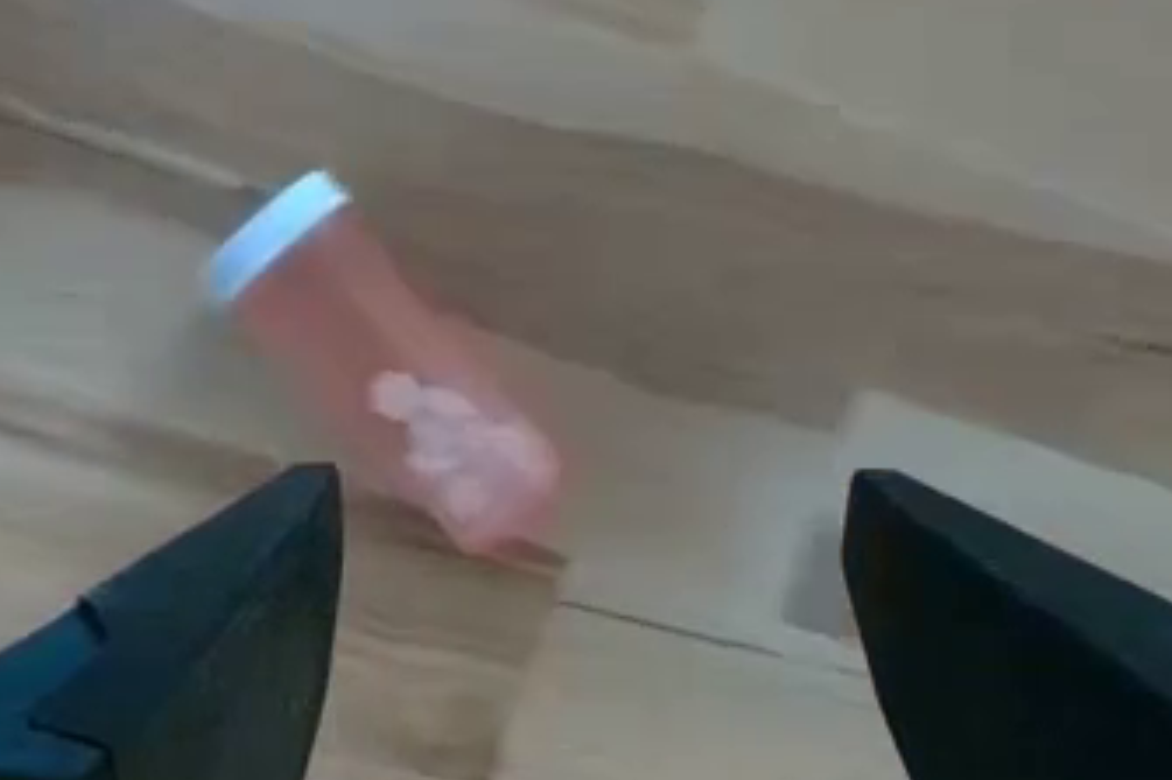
Prompt: Depth estimate for the pink bottle, please.
(A) 37 centimetres
(B) 20 centimetres
(C) 11 centimetres
Response: B

Prompt: how wide the pink bottle is? Report lengths in cm.
Response: 3 centimetres

Prompt: What is the longest dimension of the pink bottle?
(A) 3 centimetres
(B) 7 centimetres
(C) 2 centimetres
(D) 4 centimetres
Response: B

Prompt: Please compute the straight-line distance between the white cap located at <306, 204> and the pink bottle located at <446, 442>.
(A) 5 centimetres
(B) 1 centimetre
(C) 2 centimetres
(D) 10 centimetres
Response: A

